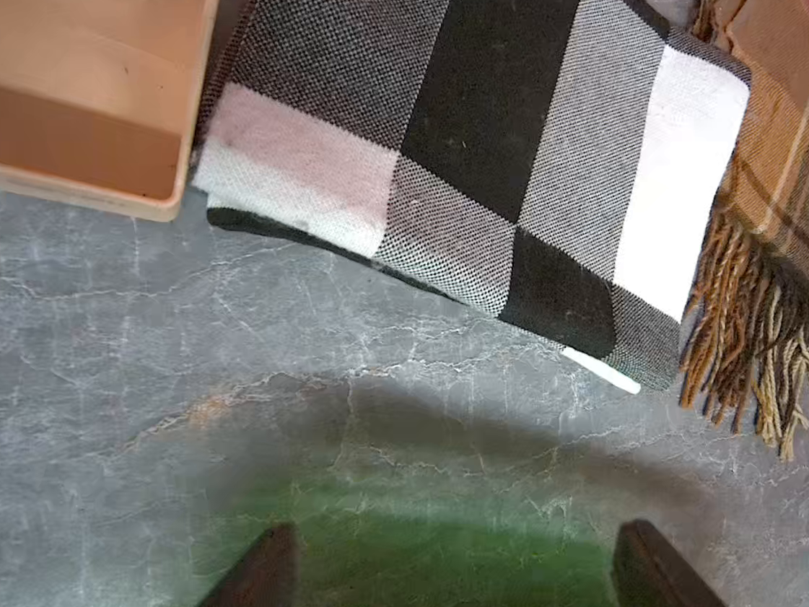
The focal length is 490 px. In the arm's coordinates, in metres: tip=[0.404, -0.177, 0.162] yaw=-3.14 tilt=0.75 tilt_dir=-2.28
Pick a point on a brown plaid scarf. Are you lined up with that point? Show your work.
Brown plaid scarf: pixel (787, 236)
Spot straight below the gripper: (290, 410)
Error right in the picture ≈ 0.382 m
Error up in the picture ≈ 0.097 m
Picture right, in the arm's axes = (cos(yaw), sin(yaw)) = (cos(-3.14), sin(-3.14)) = (-1.000, -0.002)
Picture up, in the arm's axes = (-sin(yaw), cos(yaw)) = (0.002, -1.000)
Move = error right * picture right + error up * picture up = 0.382 * (-1.000, -0.002) + 0.097 * (0.002, -1.000) = (-0.382, -0.098) m
New position = tip + move = (0.404, -0.177) + (-0.382, -0.098) = (0.022, -0.275) m
Length of the move = sqrt((-0.382)^2 + (-0.098)^2) = 0.394 m
Lined up (within 0.02 m)? 0.394 >= 0.02, so no
